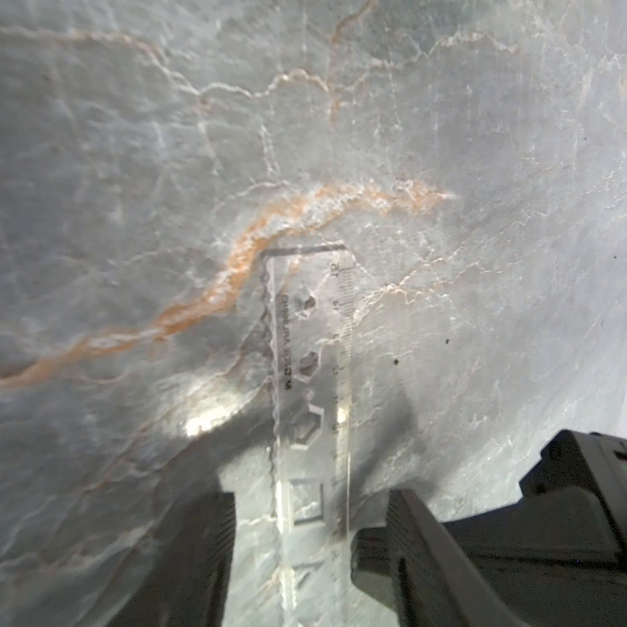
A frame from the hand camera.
| end effector aim correction toward the grey stencil ruler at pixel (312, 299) | Right 0 centimetres and up 4 centimetres. |
| the grey stencil ruler depth | 10 centimetres. |
